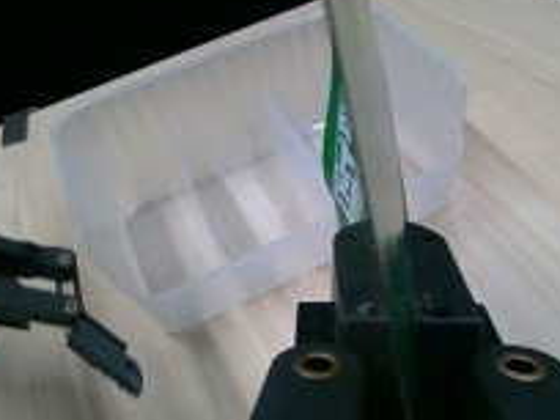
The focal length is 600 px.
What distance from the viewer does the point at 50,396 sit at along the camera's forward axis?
1.187ft

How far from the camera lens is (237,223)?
0.428 m

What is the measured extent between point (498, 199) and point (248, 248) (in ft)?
0.572

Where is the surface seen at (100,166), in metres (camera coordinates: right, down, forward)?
(-0.121, -0.030, 0.417)

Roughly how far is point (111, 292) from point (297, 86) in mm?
200

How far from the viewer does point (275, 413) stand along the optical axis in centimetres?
6.2

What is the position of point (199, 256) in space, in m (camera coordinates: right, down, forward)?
(-0.054, 0.032, 0.414)

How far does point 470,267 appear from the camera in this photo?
14.40 inches

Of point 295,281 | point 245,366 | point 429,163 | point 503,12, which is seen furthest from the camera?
point 503,12

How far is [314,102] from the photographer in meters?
0.466

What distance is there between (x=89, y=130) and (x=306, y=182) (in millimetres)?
152

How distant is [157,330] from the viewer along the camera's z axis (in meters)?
0.379

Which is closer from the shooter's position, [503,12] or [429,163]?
[429,163]

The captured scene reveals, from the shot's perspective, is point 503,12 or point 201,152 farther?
point 503,12

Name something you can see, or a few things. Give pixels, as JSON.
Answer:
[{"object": "packet", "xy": [366, 155]}]

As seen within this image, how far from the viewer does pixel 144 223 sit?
0.444 metres

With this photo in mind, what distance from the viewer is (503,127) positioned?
1.463ft

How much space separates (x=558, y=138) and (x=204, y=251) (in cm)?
27.0
